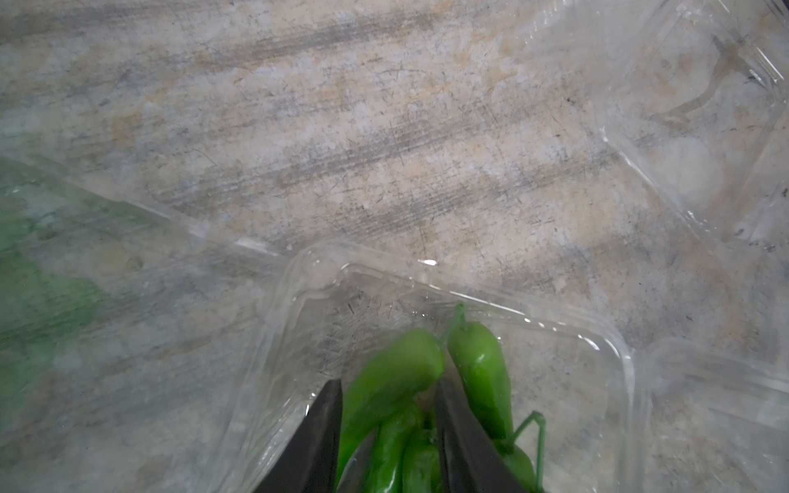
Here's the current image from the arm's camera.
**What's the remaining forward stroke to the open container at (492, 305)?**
about 0.059 metres

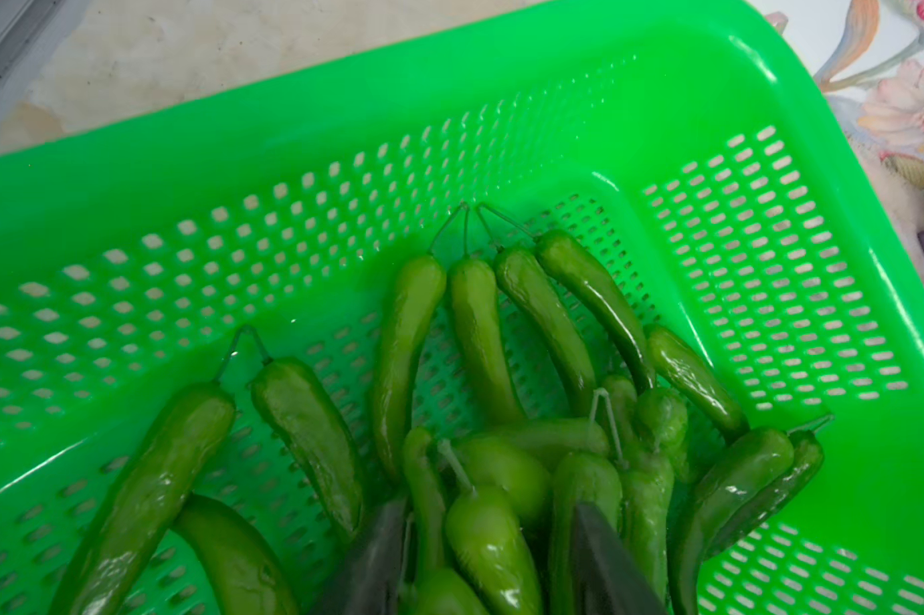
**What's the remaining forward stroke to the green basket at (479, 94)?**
about 0.081 metres

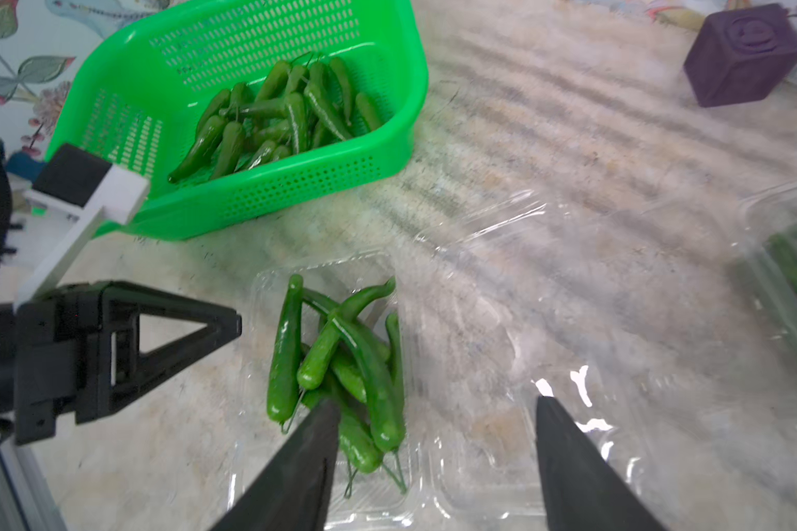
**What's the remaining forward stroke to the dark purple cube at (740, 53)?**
about 0.270 metres

